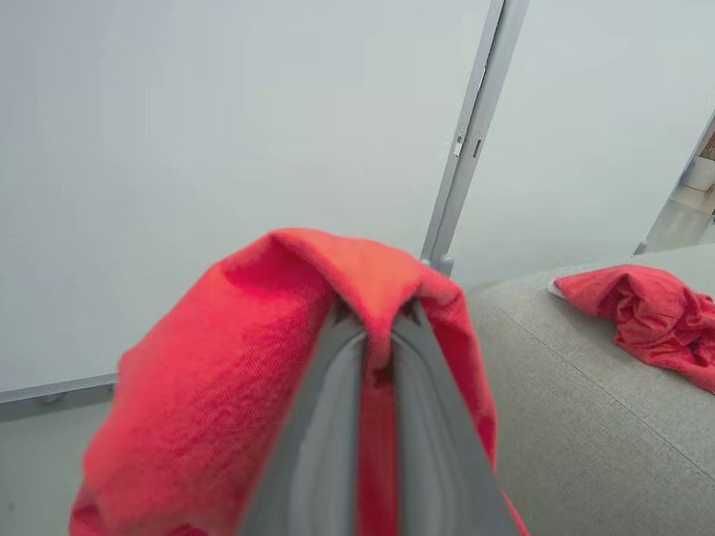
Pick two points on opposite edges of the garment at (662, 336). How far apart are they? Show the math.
True size ≈ 9.4 cm
Endpoints: (647, 363), (691, 289)
Apparent size = √((691 - 647)² + (363 - 289)²) = 86 px
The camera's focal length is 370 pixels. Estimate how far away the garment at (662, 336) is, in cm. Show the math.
Distance from the camera = focal length × true size / apparent size = 370 × 9.4 / 86 = 40.4 cm
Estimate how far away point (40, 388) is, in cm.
53.2
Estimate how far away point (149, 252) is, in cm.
51.6
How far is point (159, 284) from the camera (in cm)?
54.5
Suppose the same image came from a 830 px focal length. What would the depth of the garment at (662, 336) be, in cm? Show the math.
Distance from the camera = focal length × true size / apparent size = 830 × 9.4 / 86 = 90.7 cm
